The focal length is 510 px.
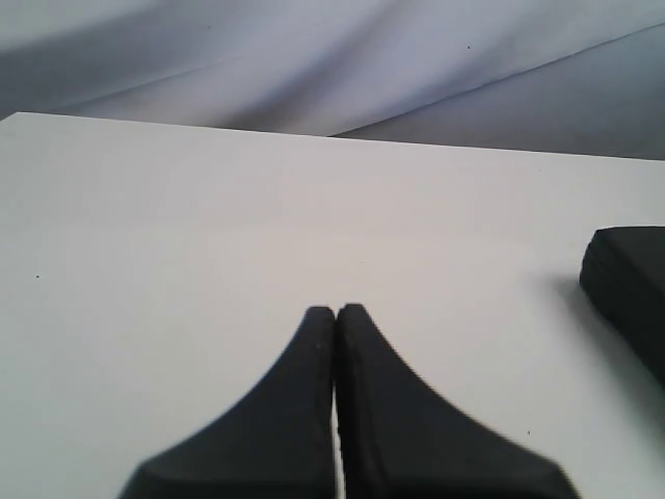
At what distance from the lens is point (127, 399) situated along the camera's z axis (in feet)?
1.083

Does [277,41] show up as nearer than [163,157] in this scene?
No

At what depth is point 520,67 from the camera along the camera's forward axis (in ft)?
2.880

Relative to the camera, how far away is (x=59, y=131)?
0.683m

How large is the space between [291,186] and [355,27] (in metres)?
0.412

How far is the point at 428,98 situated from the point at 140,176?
0.543m

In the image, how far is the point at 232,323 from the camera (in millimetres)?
390

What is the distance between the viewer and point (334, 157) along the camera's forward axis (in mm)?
647

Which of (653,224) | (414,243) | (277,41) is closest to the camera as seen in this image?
(414,243)

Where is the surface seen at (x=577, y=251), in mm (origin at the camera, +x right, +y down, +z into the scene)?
(233, 23, 488)

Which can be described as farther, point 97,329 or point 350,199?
point 350,199

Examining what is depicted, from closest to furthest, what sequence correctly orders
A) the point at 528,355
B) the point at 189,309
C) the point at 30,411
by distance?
1. the point at 30,411
2. the point at 528,355
3. the point at 189,309

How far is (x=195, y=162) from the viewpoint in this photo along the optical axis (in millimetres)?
620

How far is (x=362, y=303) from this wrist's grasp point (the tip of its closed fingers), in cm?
29.8

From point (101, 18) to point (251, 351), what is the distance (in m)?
0.744

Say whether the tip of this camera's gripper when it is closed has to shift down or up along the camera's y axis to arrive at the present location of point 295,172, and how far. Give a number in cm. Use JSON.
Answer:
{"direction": "up", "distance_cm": 9.7}

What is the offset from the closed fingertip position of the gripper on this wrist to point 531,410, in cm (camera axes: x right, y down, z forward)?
(12.8, 8.7, 21.3)

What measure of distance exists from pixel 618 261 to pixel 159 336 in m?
0.341

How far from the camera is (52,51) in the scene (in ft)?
2.957

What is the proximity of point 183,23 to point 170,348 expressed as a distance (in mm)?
680

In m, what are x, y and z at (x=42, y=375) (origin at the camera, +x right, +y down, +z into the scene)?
(-0.192, 0.099, 0.344)

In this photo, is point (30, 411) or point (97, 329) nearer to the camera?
point (30, 411)

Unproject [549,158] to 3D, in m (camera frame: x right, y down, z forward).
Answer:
(0.282, -0.088, 0.665)

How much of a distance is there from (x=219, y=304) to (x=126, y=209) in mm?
185

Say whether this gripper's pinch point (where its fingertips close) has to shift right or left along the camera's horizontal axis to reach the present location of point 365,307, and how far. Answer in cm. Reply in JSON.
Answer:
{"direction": "right", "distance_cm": 2.6}

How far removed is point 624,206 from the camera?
0.563m

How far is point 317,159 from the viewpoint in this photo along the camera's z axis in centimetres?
64.0
